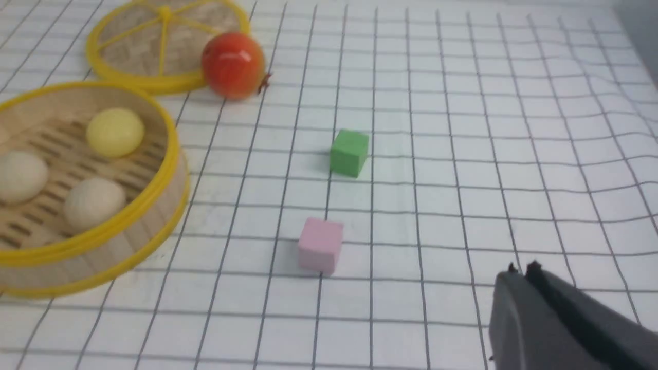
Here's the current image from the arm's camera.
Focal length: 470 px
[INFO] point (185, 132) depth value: 0.567 meters
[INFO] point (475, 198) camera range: 0.499 meters
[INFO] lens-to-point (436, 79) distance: 0.627 meters
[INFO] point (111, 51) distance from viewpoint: 0.634 meters
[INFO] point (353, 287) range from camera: 0.433 meters
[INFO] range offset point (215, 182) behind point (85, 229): 0.093 meters
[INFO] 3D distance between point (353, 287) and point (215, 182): 0.199 meters
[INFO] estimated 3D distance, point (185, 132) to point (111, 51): 0.181 meters
